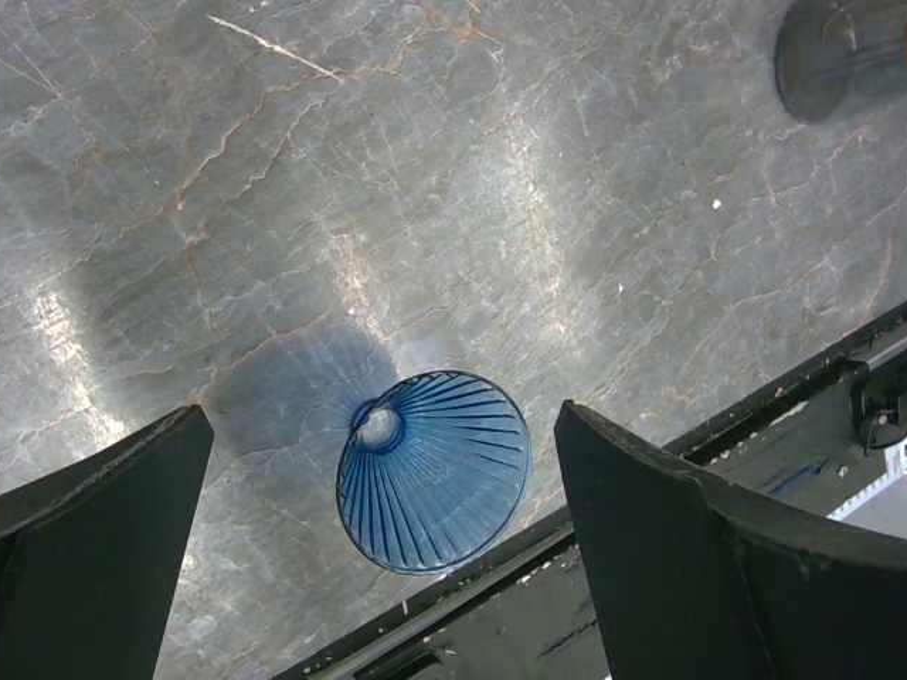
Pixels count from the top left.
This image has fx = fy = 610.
[INFO] gripper tip distance to the dark blue ribbed dripper seen at (438, 452): 18.8 cm
